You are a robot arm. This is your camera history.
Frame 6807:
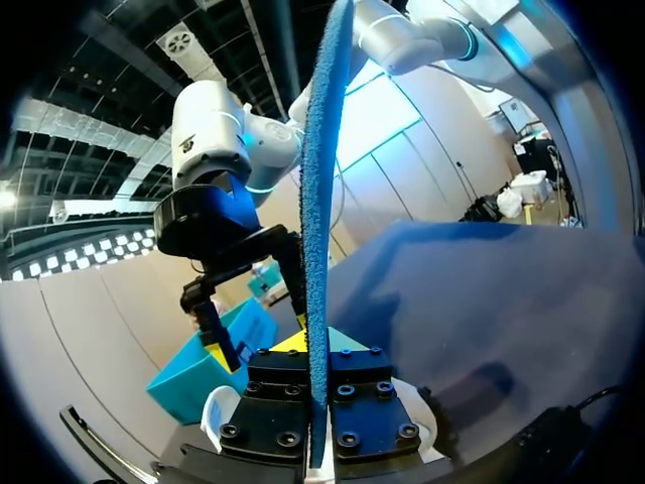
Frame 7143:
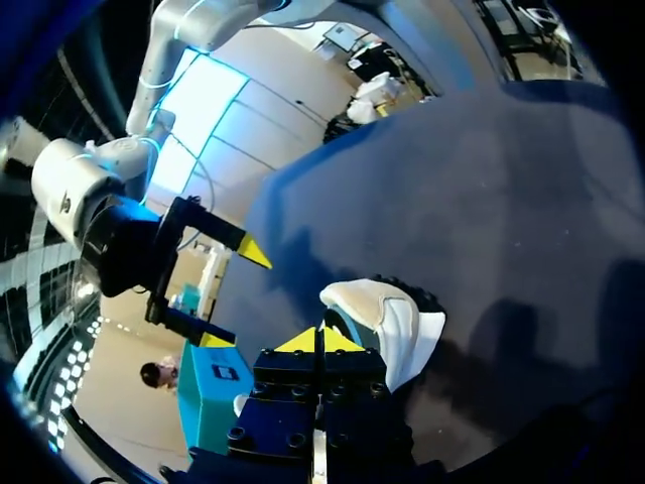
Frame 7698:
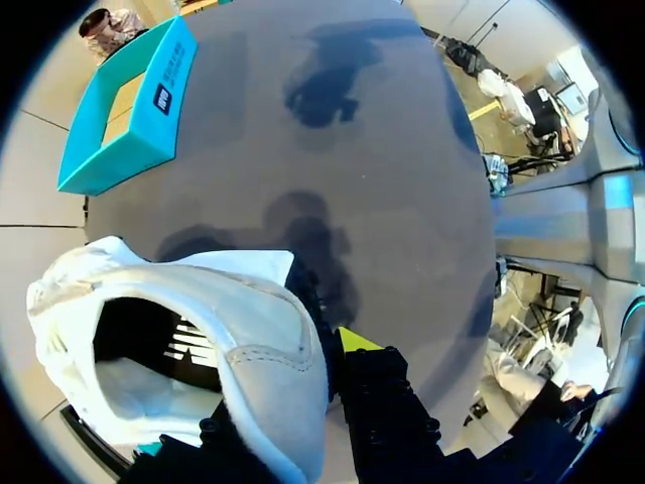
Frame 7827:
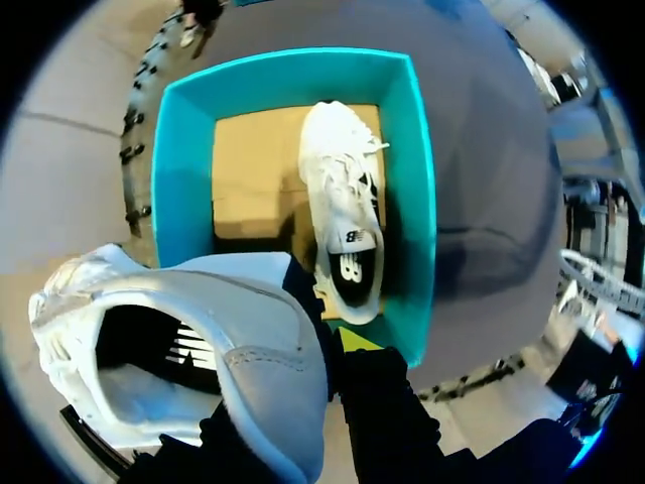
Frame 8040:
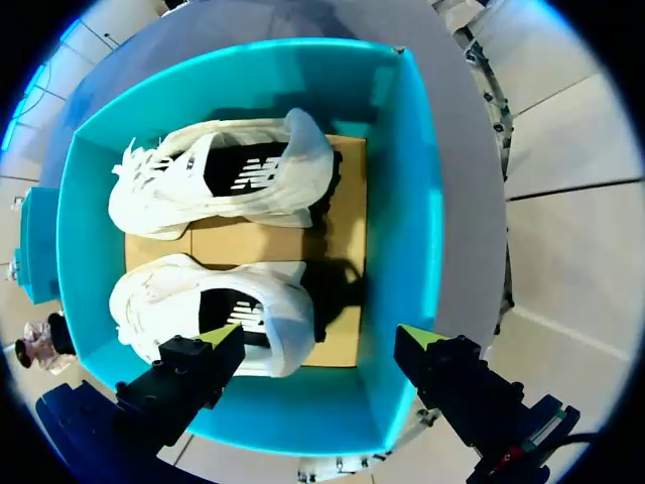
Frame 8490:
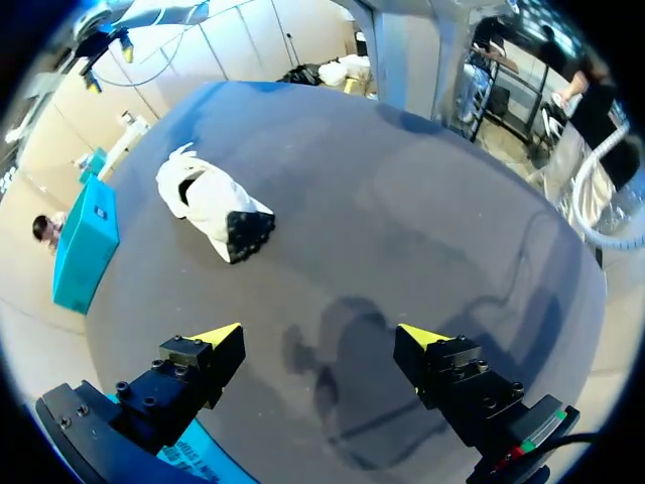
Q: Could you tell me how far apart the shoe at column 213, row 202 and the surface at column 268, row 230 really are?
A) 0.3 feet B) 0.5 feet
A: A
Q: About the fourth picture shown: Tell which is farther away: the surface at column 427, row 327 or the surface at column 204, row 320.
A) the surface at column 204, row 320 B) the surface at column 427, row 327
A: B
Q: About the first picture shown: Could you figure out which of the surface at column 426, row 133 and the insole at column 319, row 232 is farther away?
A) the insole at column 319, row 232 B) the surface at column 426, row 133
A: B
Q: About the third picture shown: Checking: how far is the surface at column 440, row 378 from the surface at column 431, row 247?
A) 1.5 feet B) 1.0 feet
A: B
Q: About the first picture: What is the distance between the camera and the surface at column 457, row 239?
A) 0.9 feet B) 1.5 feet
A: B
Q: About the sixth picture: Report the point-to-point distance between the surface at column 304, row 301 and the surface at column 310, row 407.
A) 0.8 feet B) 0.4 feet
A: B
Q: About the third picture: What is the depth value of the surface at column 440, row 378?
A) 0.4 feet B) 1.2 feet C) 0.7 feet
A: B
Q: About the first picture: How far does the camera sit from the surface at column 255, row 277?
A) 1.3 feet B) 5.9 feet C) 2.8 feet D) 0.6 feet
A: B
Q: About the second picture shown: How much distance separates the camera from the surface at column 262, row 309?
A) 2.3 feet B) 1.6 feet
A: B
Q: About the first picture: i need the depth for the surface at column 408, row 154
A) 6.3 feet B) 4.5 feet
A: A
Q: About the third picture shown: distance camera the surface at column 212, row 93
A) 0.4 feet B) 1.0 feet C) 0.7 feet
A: B
